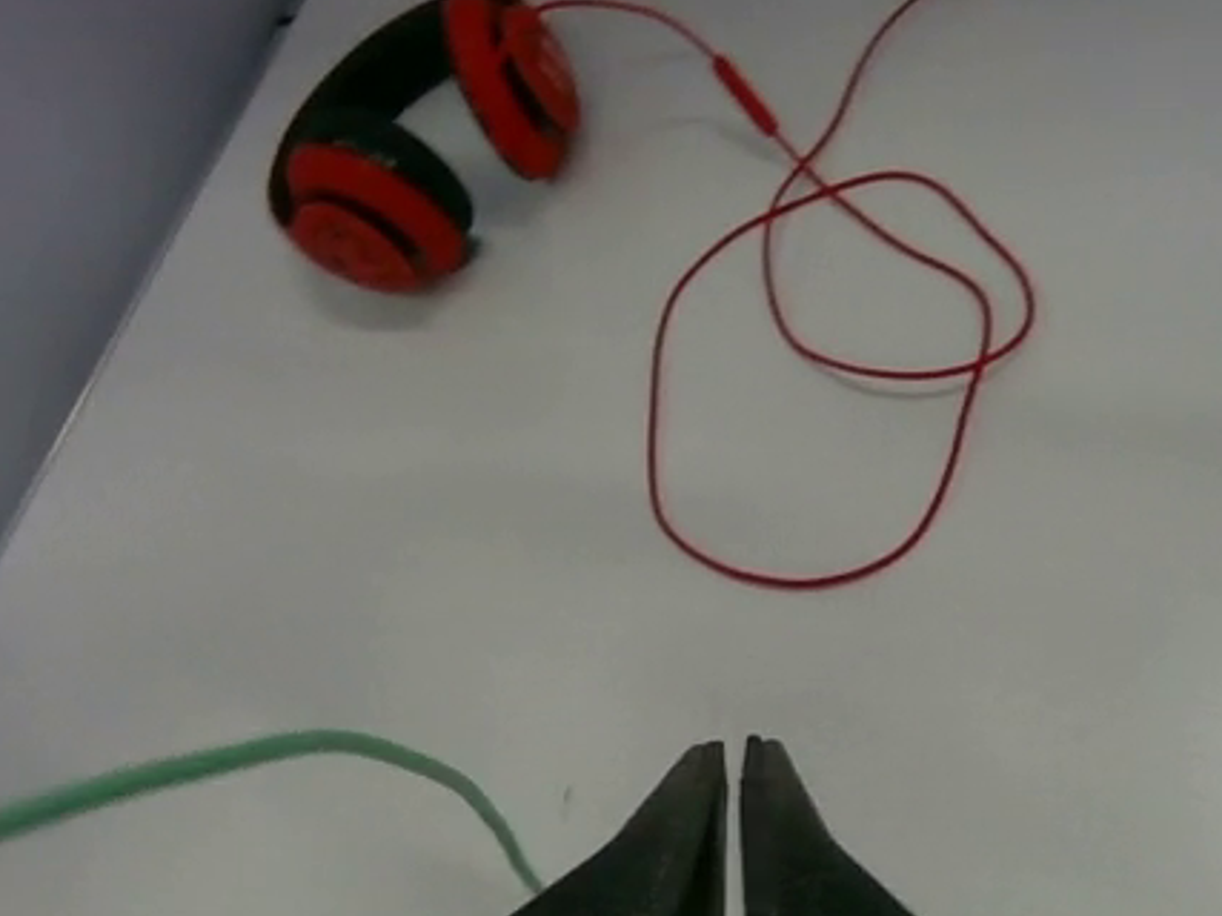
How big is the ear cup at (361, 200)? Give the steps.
Actual size ≈ 8.1 cm
Edges: (290, 200), (467, 200)
Size in pixels = 467 - 290 = 177 px
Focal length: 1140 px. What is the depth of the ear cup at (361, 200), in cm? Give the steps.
Depth = focal length × actual size / size in pixels = 1140 × 8.1 / 177 = 52.2 cm
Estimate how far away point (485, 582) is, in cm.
48.3
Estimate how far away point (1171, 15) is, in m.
0.46
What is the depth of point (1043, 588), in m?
0.38
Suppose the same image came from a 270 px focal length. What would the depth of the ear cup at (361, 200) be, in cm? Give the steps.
Depth = focal length × actual size / size in pixels = 270 × 8.1 / 177 = 12.4 cm
